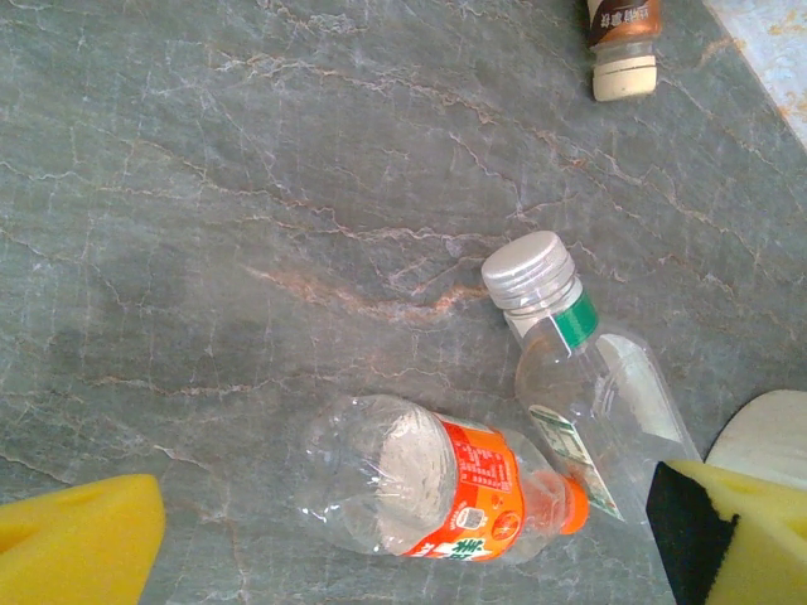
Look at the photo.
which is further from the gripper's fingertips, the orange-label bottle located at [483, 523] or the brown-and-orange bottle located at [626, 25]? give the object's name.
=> brown-and-orange bottle
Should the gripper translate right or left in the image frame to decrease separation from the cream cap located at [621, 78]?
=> right
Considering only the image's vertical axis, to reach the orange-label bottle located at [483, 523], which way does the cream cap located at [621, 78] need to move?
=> down
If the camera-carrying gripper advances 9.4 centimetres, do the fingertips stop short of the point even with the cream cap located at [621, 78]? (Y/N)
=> Y
